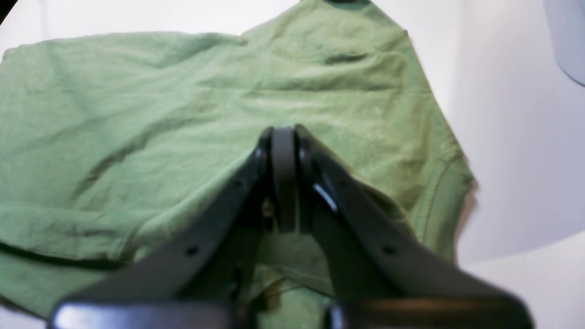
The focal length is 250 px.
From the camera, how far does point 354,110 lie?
0.795 ft

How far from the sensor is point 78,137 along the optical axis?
281mm

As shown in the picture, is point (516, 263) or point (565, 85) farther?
point (565, 85)

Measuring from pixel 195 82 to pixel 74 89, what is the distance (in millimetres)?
165

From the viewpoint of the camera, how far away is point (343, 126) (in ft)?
0.78

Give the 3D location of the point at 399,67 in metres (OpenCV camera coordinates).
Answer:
(0.107, -0.098, 0.251)

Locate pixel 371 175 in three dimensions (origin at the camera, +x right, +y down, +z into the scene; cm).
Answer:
(6.7, 0.9, 21.4)

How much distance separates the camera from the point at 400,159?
216 millimetres

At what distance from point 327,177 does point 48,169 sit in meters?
0.33

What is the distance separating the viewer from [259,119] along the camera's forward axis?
0.26 m

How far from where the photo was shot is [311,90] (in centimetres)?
25.9

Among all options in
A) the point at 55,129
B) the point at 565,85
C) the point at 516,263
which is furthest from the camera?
the point at 55,129

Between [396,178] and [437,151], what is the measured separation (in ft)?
0.14

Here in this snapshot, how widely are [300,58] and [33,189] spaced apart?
317 millimetres

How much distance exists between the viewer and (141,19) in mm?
344

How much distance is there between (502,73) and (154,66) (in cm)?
37.5

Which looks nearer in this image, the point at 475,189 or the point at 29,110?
the point at 475,189

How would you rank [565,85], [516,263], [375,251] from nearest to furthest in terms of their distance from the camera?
1. [375,251]
2. [516,263]
3. [565,85]

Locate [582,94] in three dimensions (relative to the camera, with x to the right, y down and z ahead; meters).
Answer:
(0.252, -0.061, 0.213)

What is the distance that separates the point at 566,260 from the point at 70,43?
586mm

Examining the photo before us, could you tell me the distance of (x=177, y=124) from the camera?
26.9 cm

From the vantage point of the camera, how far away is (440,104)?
0.23m
